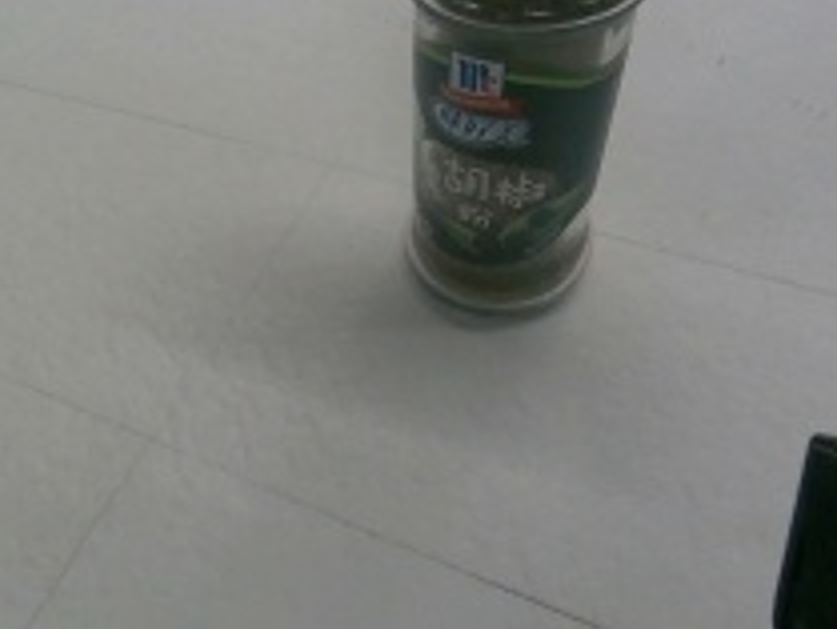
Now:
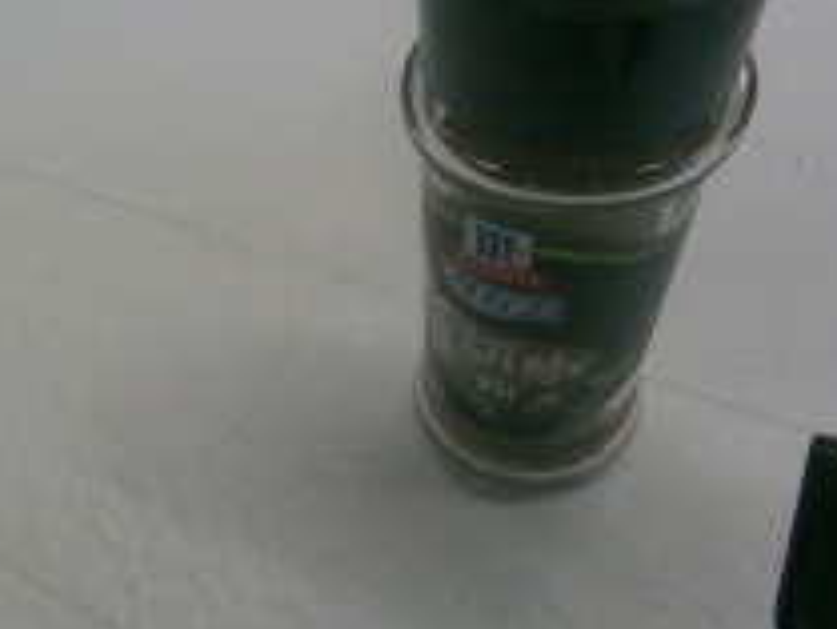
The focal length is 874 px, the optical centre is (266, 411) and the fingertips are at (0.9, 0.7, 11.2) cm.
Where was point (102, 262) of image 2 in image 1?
[126, 162]
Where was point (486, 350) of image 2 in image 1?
[467, 179]
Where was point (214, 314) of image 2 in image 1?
[228, 198]
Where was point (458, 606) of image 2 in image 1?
[446, 409]
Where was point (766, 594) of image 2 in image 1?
[697, 391]
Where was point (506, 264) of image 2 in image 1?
[482, 93]
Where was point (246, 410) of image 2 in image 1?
[261, 272]
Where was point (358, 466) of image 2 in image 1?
[359, 310]
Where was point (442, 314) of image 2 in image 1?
[430, 155]
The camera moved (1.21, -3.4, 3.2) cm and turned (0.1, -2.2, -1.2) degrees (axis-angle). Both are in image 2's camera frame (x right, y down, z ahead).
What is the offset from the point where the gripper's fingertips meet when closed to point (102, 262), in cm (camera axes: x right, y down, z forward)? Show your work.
Same point in image 1: (126, 162)
Lens distortion: small
Corrected for the turn = (126, 162) rotated by (-0.1, 2.2, 1.2) degrees = (165, 162)
Disparity in y = 162 - 262 = -100 px
Pixels from centre = 162 - 411 = -249 px
Depth = (focal length * move down - pixels from centre * move ahead) / disparity = (874 * (-3.4) - (-249) * 3.2) / (-100) = (-2971.6 - (-796.8)) / (-100) = -2174.8 / (-100) = 21.7 cm
Right of the camera = (x - centre x) * depth / focal length = (102 - 266) * 21.7 / 874 = -4.1 cm
Down from the camera = (y - centre y) * depth / focal length = (262 - 411) * 21.7 / 874 = -3.7 cm
From the fingertips = (right, down, depth) - fingertips = (-4.1, -3.7, 21.7) - (0.9, 0.7, 11.2) = (-5.0, -4.4, 10.5) cm
Between the fingers? no
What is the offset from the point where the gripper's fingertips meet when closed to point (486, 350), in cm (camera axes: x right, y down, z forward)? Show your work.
Same point in image 1: (467, 179)
Lens distortion: small
Corrected for the turn = (467, 179) rotated by (-0.1, 2.2, 1.2) degrees = (507, 183)
Disparity in y = 183 - 350 = -167 px
Pixels from centre = 183 - 411 = -228 px
Depth = (focal length * move down - pixels from centre * move ahead) / disparity = (874 * (-3.4) - (-228) * 3.2) / (-167) = (-2971.6 - (-729.6)) / (-167) = -2242 / (-167) = 13.4 cm
Right of the camera = (x - centre x) * depth / focal length = (486 - 266) * 13.4 / 874 = 3.4 cm
Down from the camera = (y - centre y) * depth / focal length = (350 - 411) * 13.4 / 874 = -0.9 cm
From the fingertips = (right, down, depth) - fingertips = (3.4, -0.9, 13.4) - (0.9, 0.7, 11.2) = (2.5, -1.6, 2.2) cm
Between the fingers? no
